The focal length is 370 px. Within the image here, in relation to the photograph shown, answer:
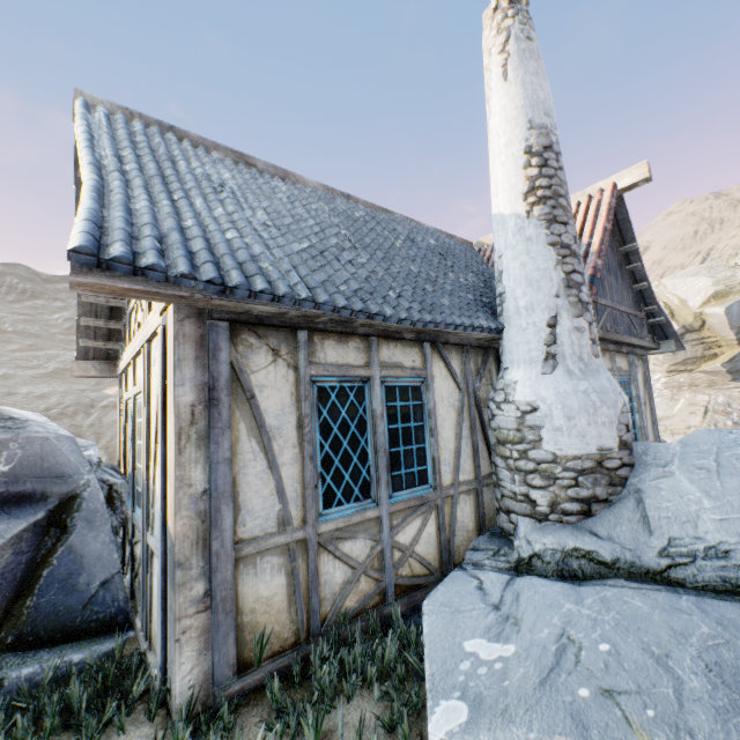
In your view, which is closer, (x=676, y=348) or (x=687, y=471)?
(x=687, y=471)

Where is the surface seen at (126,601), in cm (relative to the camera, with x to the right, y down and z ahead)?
(-256, 244, 390)

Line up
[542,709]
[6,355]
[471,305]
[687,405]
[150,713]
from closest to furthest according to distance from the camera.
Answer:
1. [542,709]
2. [150,713]
3. [471,305]
4. [687,405]
5. [6,355]

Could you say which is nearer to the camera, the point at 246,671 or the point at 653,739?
the point at 653,739

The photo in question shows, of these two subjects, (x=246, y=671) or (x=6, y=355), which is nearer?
(x=246, y=671)

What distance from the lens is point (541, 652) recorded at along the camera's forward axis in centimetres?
256

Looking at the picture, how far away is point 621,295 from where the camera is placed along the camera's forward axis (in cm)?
704

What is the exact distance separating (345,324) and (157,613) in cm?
286

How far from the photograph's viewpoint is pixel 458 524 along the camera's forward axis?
455cm

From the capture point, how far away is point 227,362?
3.02m

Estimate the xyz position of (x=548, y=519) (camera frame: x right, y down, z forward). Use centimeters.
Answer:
(200, 167, 413)

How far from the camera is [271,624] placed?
118 inches

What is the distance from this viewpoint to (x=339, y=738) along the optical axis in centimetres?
241

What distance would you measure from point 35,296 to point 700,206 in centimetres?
14333

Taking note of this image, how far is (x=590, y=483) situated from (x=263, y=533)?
3.41 metres

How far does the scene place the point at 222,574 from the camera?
2793mm

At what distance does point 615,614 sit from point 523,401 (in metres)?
2.18

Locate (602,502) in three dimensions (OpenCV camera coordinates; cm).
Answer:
(251, 143, 399)

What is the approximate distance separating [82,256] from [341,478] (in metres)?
2.65

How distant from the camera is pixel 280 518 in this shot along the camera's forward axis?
125 inches

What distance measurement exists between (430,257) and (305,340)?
11.9 feet

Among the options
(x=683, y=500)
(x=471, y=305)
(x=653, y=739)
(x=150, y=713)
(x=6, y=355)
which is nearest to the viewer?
(x=653, y=739)

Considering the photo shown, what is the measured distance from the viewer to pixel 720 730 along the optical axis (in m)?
1.87
